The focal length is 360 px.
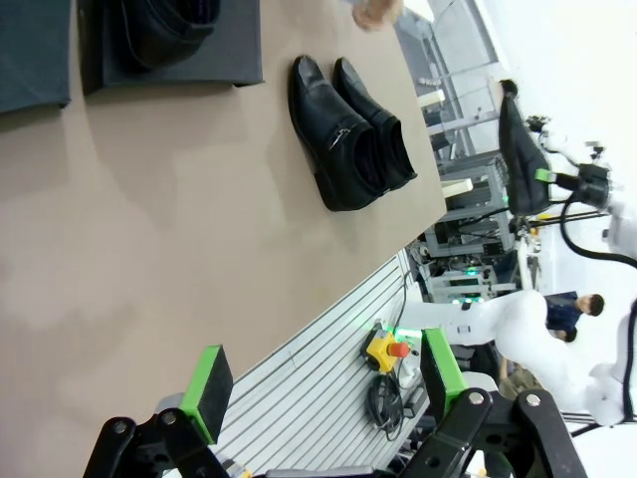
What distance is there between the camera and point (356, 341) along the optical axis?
0.844 m

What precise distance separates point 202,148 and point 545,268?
257.0 cm

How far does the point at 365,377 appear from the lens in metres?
0.861

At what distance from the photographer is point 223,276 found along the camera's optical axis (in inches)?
17.07

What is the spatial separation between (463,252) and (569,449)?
267.5 centimetres

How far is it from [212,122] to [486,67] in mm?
3333

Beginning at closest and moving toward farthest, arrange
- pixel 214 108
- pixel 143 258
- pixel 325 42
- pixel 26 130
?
pixel 26 130 → pixel 143 258 → pixel 214 108 → pixel 325 42

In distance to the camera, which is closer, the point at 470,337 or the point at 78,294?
the point at 78,294

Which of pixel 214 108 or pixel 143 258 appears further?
pixel 214 108

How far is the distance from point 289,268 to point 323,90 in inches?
11.52

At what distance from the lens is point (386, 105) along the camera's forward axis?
80.0 cm

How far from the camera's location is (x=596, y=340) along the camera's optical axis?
7.418 feet

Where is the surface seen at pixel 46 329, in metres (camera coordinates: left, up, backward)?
(0.259, -0.080, -0.265)

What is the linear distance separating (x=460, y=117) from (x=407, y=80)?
2.781m

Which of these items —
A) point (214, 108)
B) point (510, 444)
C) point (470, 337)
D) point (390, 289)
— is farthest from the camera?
point (390, 289)

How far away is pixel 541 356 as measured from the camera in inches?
26.05

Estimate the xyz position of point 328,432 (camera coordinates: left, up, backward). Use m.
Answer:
(-0.020, -0.425, -0.743)

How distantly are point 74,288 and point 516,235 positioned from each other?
2.579 meters

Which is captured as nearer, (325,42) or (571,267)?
(325,42)

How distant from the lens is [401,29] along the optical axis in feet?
10.038

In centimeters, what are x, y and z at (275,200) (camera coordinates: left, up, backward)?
(6.4, 6.3, -51.1)

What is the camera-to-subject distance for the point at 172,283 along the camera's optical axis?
38.1 cm

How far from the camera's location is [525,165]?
0.674m
